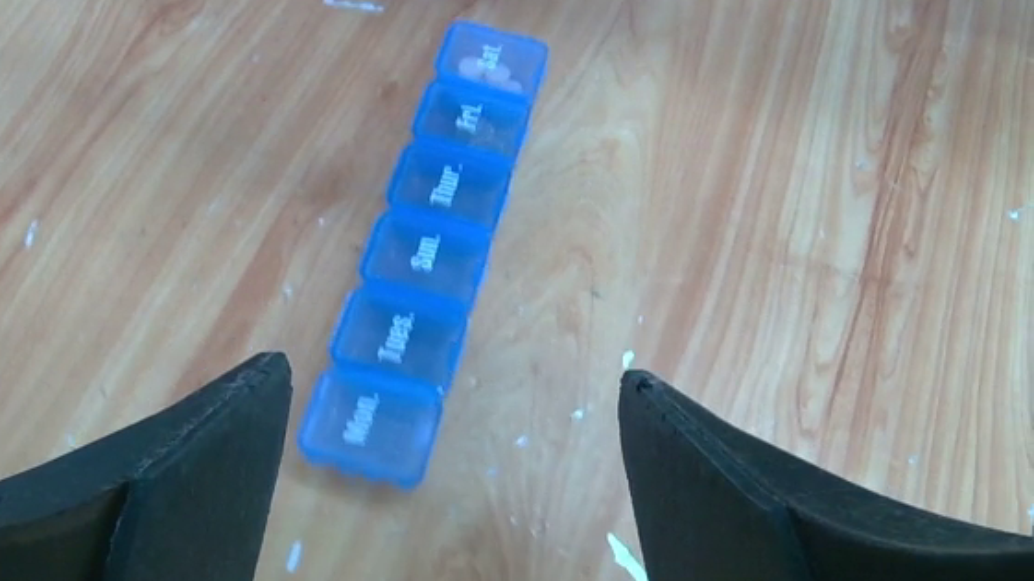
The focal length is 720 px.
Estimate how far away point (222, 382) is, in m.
0.124
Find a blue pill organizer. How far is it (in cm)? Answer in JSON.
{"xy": [376, 403], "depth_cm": 21.0}
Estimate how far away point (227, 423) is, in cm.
10.9
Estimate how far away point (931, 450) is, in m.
0.234
